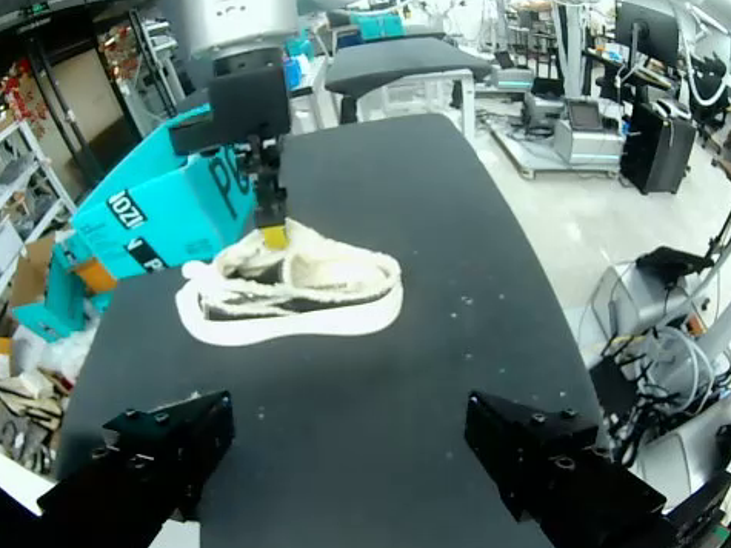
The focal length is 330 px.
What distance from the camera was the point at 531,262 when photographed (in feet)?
1.16

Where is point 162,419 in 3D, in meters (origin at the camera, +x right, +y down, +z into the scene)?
(-0.053, 0.038, 0.068)

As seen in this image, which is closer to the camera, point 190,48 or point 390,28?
point 190,48

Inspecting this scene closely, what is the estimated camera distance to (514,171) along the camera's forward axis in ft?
5.74

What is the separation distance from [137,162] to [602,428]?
87.6 cm

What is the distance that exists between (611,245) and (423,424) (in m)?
1.55

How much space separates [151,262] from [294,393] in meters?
0.36

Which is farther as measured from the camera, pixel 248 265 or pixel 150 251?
pixel 150 251

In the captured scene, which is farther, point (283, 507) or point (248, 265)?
point (248, 265)

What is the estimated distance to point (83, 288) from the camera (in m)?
1.27

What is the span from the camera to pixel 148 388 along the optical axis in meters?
0.32

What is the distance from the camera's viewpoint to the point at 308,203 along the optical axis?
0.51 meters

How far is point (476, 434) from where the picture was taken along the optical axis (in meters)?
0.09

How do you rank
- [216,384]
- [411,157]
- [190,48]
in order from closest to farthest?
[190,48]
[216,384]
[411,157]

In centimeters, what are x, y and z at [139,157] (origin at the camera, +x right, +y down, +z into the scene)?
(-49.3, -26.3, 55.7)

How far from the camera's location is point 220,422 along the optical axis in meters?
0.09

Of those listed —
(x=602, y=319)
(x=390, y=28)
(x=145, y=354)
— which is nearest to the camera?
(x=145, y=354)

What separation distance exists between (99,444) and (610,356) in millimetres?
1244

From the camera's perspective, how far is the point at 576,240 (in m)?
1.31

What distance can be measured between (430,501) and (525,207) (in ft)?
5.30

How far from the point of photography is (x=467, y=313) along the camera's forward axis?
12.77 inches

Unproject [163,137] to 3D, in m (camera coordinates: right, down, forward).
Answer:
(-0.487, -0.340, 0.636)

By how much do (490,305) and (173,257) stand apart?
460 mm
